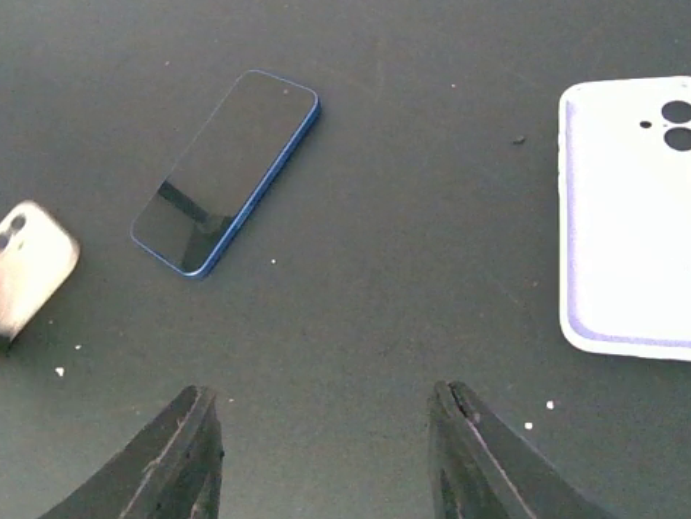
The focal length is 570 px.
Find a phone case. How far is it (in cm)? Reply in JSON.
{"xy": [652, 264], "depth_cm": 27.2}
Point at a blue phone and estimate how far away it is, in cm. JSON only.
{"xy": [198, 209], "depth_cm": 37.2}
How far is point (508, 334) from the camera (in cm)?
28.3
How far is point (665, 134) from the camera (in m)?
0.299
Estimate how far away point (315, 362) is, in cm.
30.8
